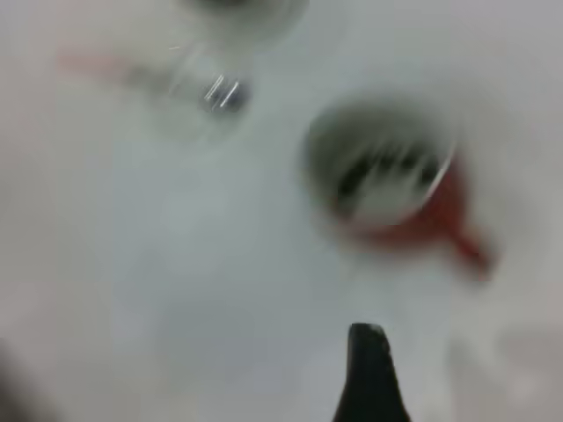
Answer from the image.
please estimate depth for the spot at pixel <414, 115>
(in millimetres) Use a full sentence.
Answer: The spot at pixel <414, 115> appears at a camera distance of 319 mm.
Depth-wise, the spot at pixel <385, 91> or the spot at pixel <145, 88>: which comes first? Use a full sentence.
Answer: Of the spot at pixel <145, 88> and the spot at pixel <385, 91>, the one nearer the lens is the spot at pixel <385, 91>.
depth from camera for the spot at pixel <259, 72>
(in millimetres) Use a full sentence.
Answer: From where the picture was taken, the spot at pixel <259, 72> is about 363 mm away.
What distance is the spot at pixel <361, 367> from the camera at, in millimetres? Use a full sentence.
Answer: The camera's distance to the spot at pixel <361, 367> comes out to 103 mm.
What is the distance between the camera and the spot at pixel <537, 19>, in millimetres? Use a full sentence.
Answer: From the viewpoint of this photo, the spot at pixel <537, 19> is 314 mm away.
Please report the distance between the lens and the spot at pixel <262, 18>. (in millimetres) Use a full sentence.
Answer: In this image, the depth of the spot at pixel <262, 18> is roughly 373 mm.
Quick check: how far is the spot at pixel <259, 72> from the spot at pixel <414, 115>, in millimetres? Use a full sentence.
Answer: The spot at pixel <414, 115> lies at a distance from the spot at pixel <259, 72> of about 110 mm.
